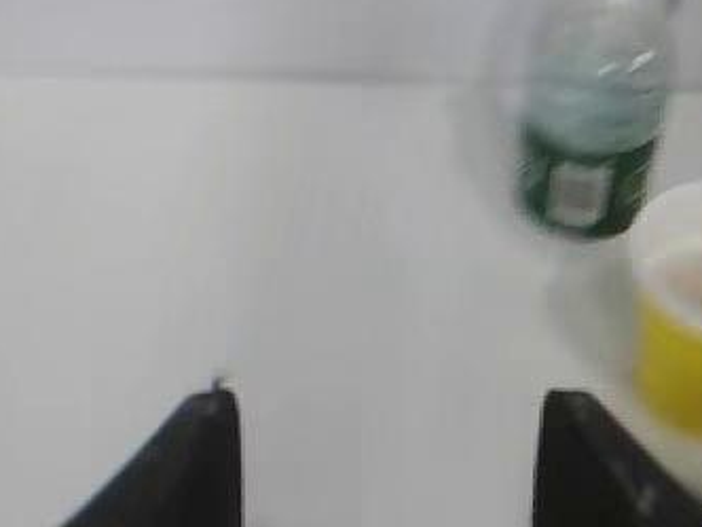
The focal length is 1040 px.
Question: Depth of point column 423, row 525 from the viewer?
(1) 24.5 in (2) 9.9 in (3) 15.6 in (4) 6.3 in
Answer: 3

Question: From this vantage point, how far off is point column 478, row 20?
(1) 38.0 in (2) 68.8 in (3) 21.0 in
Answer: 3

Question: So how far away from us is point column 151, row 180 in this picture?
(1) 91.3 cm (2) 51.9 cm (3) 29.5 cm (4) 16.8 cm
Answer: 2

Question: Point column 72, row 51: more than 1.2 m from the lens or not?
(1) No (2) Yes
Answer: 1

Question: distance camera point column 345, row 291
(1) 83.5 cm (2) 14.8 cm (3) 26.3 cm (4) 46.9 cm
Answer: 4

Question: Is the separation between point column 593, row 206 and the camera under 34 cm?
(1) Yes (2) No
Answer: 2

